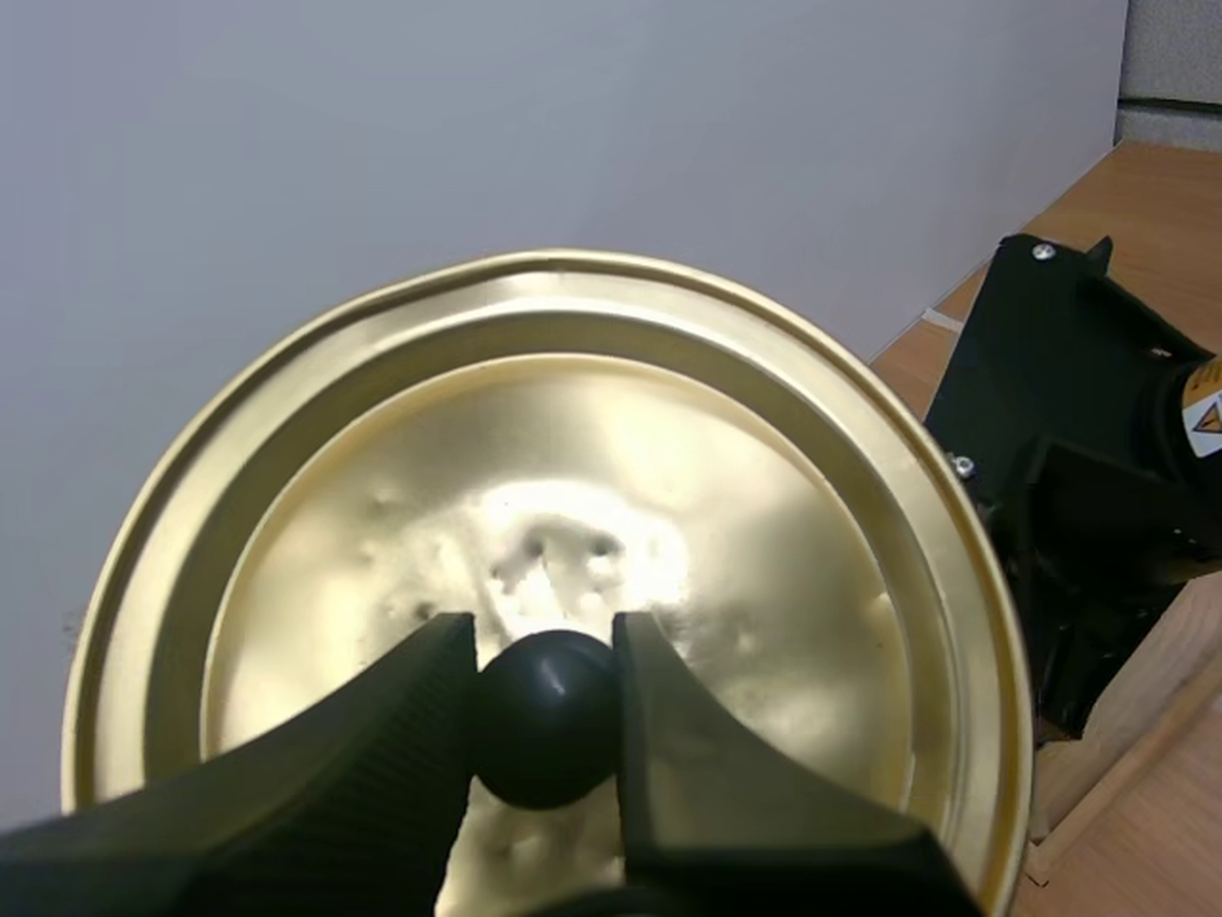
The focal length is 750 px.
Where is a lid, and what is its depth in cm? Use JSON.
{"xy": [537, 440], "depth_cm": 15.2}
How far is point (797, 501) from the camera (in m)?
0.15
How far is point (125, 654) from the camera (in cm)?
13.1
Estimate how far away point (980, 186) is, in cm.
57.9
